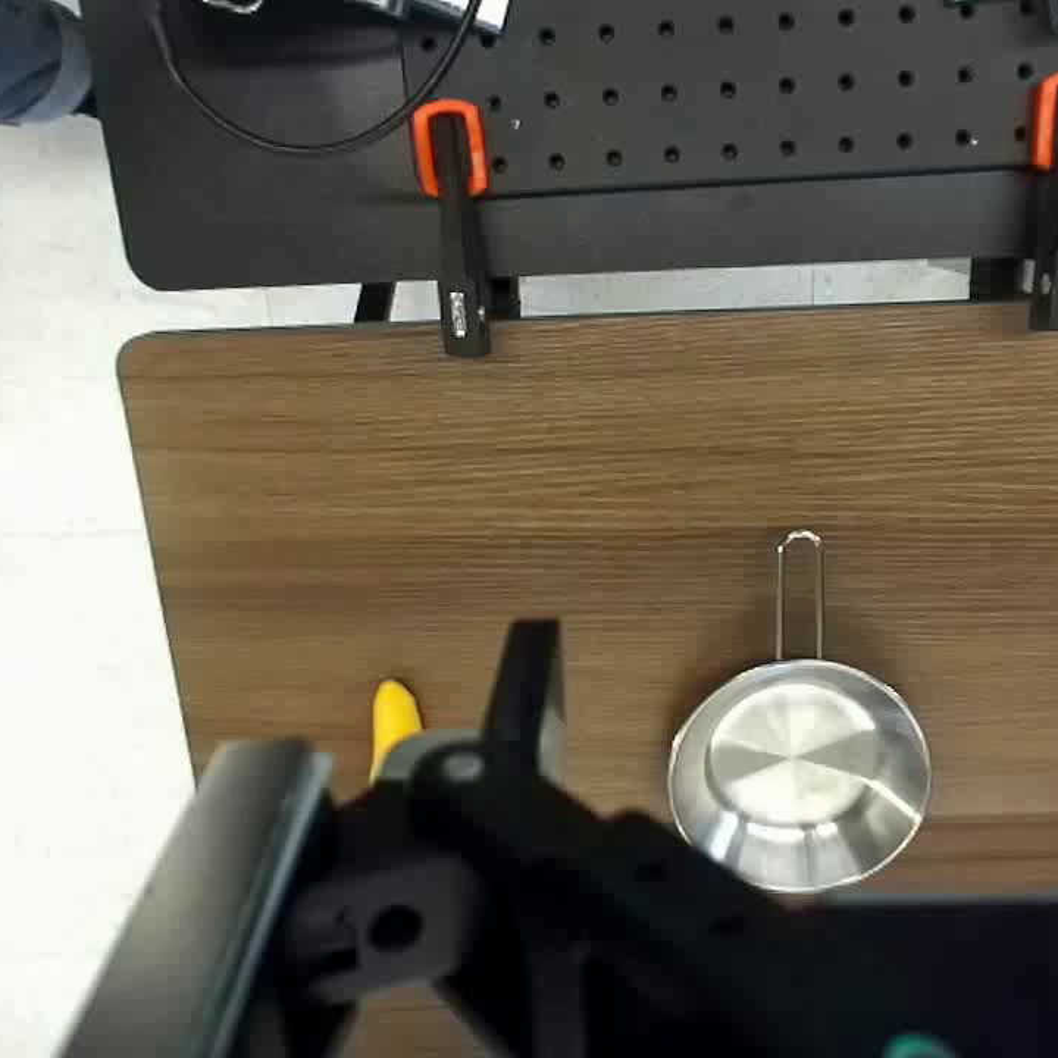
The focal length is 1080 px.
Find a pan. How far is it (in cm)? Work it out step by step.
Pixel: (801, 763)
Edge pixels: (728, 679), (933, 786)
Size in pixels = √((933 − 728)² + (786 − 679)²) = 231 px
Real size ≈ 12.0 cm
Distance from the camera = focal length × real size ÷ size in pixels = 1080 × 12.0 ÷ 231 = 56.1 cm
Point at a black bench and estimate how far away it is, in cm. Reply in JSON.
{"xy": [763, 229], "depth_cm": 49.0}
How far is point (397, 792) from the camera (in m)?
0.12
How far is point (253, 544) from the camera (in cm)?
54.7
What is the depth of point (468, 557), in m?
0.55
